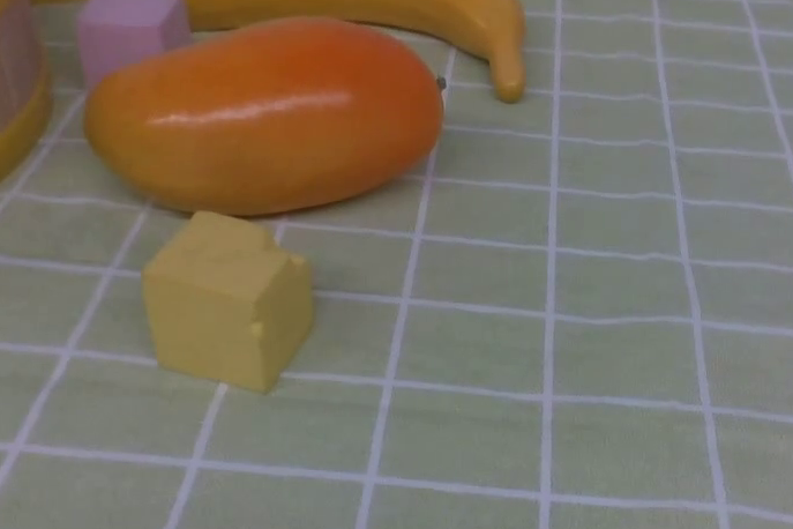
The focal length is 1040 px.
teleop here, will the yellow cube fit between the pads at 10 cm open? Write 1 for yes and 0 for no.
1
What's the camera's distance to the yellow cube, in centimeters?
About 29.0 cm
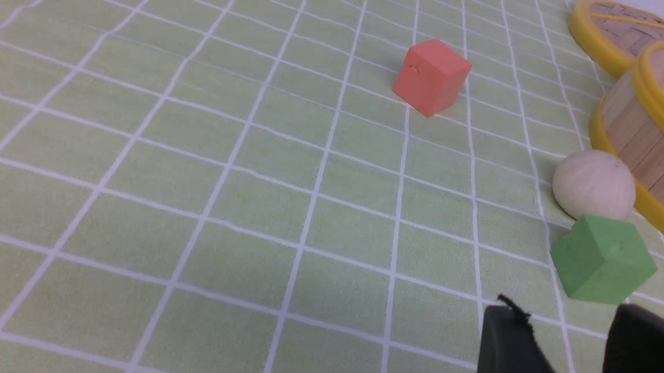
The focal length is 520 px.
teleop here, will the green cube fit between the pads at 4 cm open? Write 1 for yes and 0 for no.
0
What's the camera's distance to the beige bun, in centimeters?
About 32.0 cm
